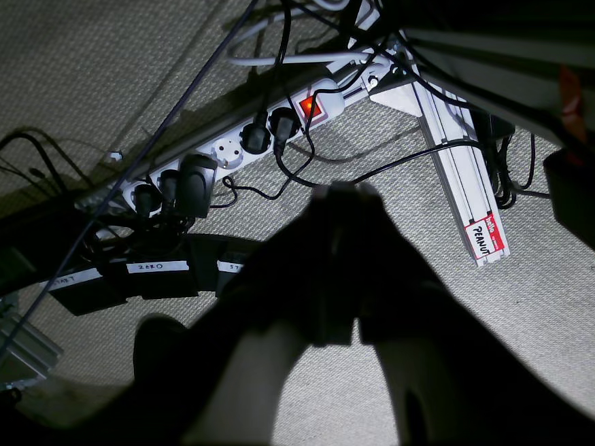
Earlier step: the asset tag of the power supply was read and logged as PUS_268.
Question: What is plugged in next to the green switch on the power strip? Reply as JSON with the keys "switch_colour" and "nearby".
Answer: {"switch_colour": "red-orange, not green", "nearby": "black plugs"}

Question: Estimate the distance between the camera and point (7, 39). Answer in centimeters.
Answer: 46.8 cm

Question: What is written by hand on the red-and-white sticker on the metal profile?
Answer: It has the word "PEANUT" written on it in dark capitals.

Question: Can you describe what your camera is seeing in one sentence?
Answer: A white power strip with several plugs and tangled cables lies on a grey carpet, alongside metal profiles, some black labelled objects and a dark gripper in the foreground.

Question: Give the depth of the white power strip near (236, 146) relative to the camera. Answer in centimeters.
Answer: 45.5 cm

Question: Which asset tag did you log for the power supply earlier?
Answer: PUS_268

Question: Report the depth value at the point near (462, 180). Answer in centimeters.
Answer: 48.9 cm

